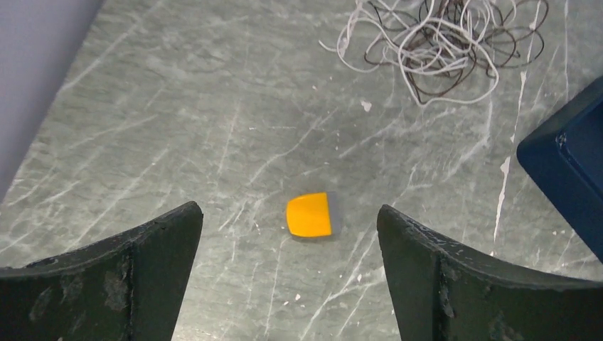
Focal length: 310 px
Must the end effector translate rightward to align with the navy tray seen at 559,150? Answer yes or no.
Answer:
Yes
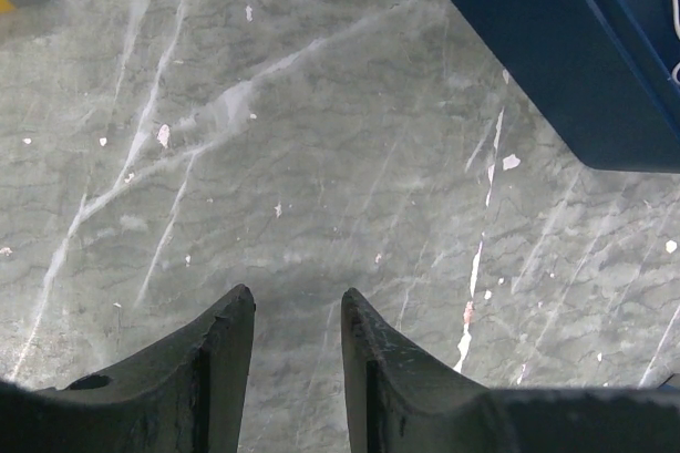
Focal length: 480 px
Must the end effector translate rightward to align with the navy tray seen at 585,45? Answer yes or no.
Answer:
Yes
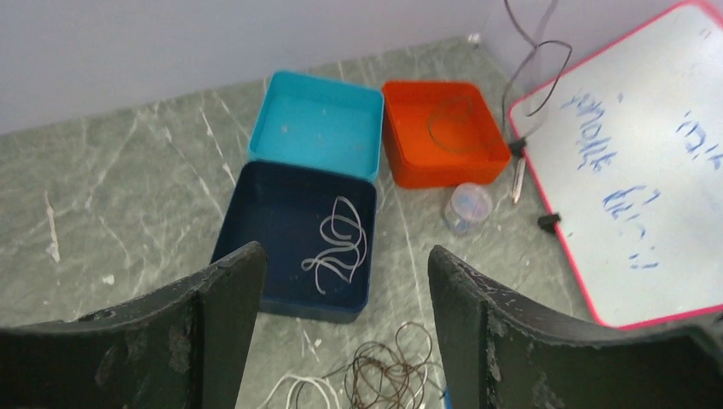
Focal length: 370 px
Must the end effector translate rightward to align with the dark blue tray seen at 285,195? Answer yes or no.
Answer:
No
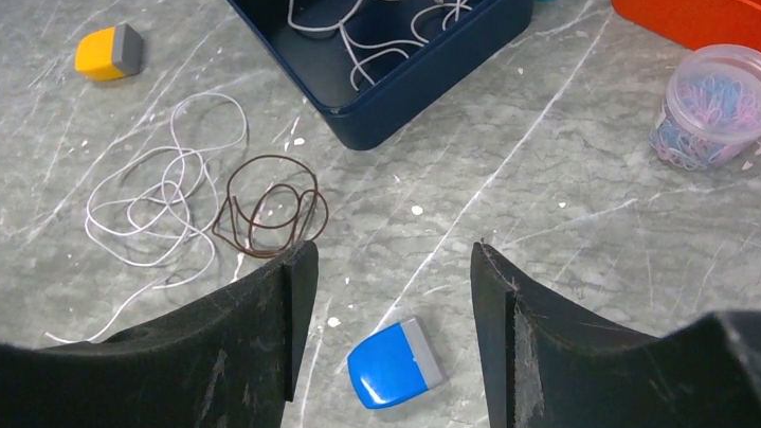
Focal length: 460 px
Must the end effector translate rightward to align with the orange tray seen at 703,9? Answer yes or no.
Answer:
Yes
